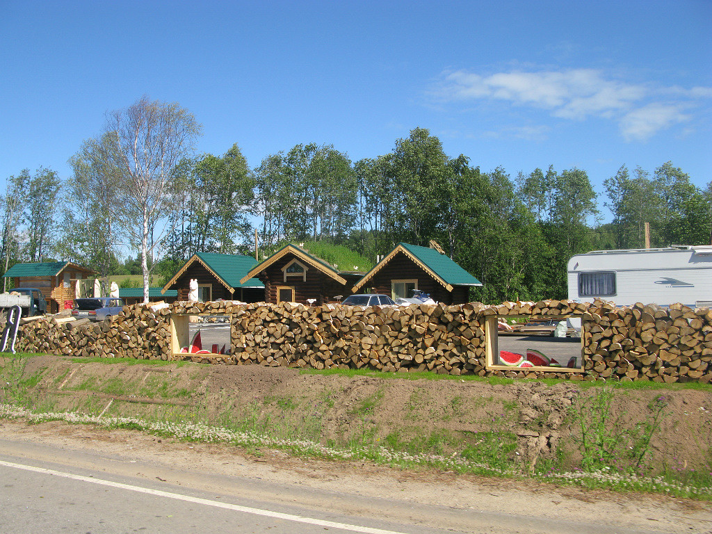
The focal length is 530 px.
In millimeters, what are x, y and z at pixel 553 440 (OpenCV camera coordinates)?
(2743, 2406, 7375)

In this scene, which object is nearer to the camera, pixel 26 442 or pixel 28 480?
pixel 28 480

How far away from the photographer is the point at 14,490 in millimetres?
6242

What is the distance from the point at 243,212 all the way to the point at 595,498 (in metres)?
56.0

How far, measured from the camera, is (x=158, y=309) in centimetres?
1292

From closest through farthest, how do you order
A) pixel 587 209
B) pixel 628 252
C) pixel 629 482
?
pixel 629 482 < pixel 628 252 < pixel 587 209

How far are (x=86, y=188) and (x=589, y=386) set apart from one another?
4602 cm

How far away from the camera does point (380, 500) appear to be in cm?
602

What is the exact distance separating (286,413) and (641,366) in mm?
6012

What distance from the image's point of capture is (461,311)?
9.84 m

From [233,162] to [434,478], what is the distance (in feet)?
178

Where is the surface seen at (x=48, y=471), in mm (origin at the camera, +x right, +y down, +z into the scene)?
(-4113, 2728, 7109)

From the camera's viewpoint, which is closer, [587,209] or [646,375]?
[646,375]

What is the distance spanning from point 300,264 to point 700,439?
25874 mm

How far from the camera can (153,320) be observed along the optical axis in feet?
42.7

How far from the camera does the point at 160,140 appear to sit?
36156mm

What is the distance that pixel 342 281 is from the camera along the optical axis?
30234mm

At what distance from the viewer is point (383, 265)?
95.3 ft

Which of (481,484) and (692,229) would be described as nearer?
(481,484)

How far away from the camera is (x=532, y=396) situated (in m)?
8.22

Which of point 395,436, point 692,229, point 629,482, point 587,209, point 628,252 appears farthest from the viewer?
point 587,209

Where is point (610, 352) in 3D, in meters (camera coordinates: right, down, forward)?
(4.28, 1.44, 8.93)

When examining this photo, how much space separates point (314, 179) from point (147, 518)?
57.3 meters
